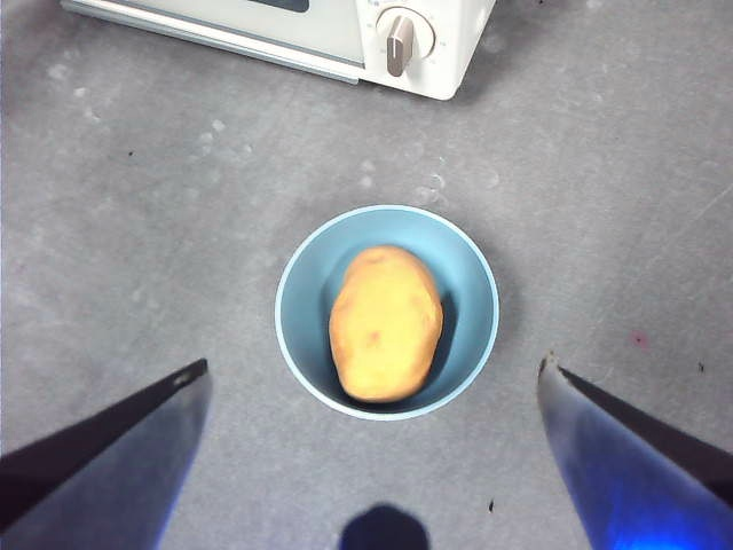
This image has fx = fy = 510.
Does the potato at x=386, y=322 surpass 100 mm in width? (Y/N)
N

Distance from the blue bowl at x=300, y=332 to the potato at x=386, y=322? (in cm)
5.4 cm

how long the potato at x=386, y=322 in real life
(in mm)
I'd guess 88 mm.

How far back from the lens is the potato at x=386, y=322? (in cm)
Roughly 27.3 cm.

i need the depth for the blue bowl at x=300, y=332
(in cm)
Roughly 29.5 cm.

